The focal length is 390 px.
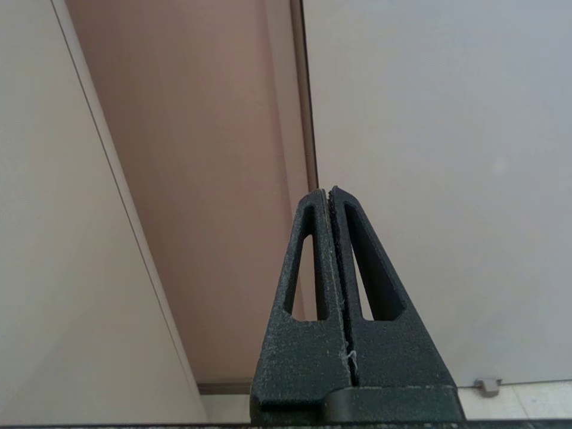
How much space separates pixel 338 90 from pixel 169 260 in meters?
0.436

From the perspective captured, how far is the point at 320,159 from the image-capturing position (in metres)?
0.597

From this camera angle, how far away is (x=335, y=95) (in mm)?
549

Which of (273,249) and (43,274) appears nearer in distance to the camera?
(43,274)

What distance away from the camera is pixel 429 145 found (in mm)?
571

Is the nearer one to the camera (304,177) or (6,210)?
(6,210)

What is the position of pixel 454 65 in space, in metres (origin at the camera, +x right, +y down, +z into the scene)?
(0.227, -0.200, 0.517)

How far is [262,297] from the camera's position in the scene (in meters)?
0.756

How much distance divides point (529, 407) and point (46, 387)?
2.721 ft

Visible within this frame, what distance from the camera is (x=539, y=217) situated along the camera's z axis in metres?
0.611

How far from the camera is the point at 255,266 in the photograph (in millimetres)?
721

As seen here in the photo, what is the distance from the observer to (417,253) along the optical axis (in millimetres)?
662

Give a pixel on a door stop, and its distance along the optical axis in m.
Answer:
(487, 386), 0.771 m

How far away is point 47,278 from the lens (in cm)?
38.4

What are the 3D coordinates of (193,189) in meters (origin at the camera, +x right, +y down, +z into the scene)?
(-0.156, -0.042, 0.658)

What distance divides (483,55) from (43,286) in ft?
1.925

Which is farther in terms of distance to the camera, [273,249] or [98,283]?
[273,249]

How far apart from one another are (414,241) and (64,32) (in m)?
0.575
